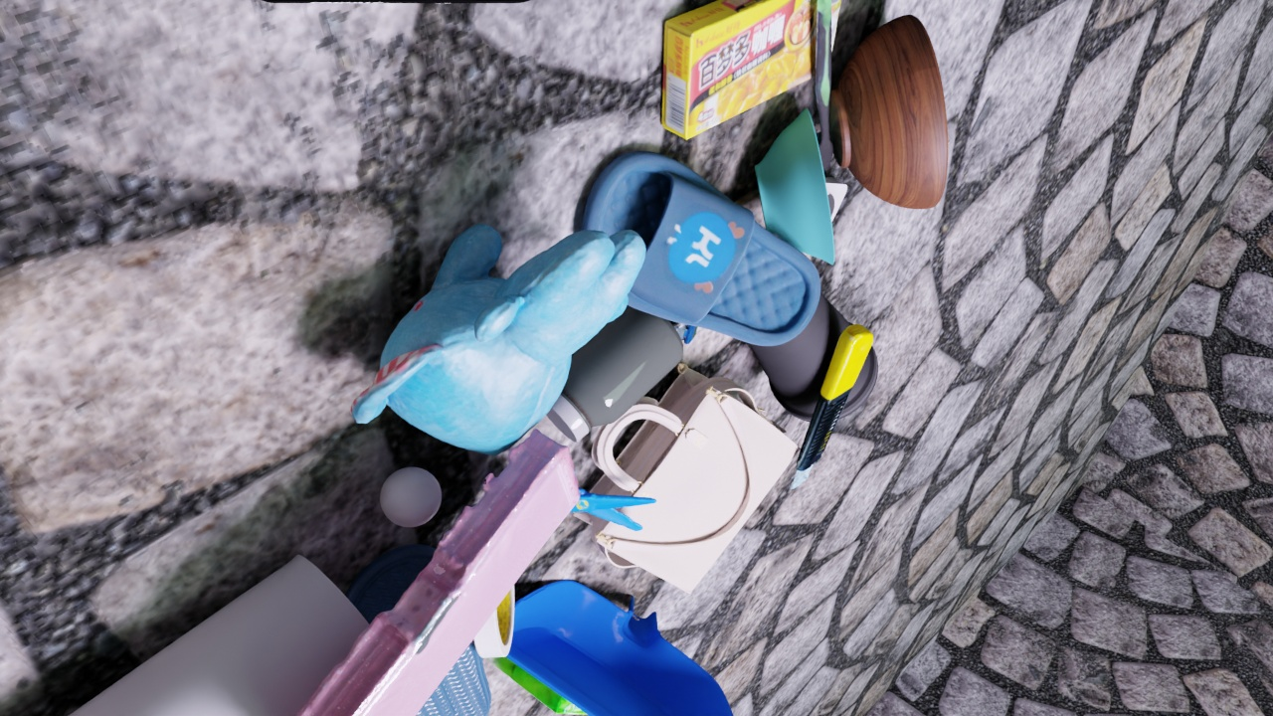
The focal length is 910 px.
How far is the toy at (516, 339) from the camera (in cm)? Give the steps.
Edges: (356, 422), (642, 241)
Actual size across the view ≈ 19.7 cm
Apparent size = sqrt((642 - 356)^2 + (422 - 241)^2) = 338 px
Depth = focal length * actual size / apparent size = 910 * 19.7 / 338 = 53.0 cm
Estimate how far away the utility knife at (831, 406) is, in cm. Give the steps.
Edges: (862, 326), (792, 489)
Actual size across the view ≈ 15.9 cm
Apparent size = sqrt((862 - 792)^2 + (489 - 326)^2) = 177 px
Depth = focal length * actual size / apparent size = 910 * 15.9 / 177 = 81.7 cm
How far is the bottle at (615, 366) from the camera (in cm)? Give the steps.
Edges: (554, 425), (669, 322)
Actual size across the view ≈ 11.5 cm
Apparent size = sqrt((669 - 554)^2 + (425 - 322)^2) = 154 px
Depth = focal length * actual size / apparent size = 910 * 11.5 / 154 = 68.0 cm
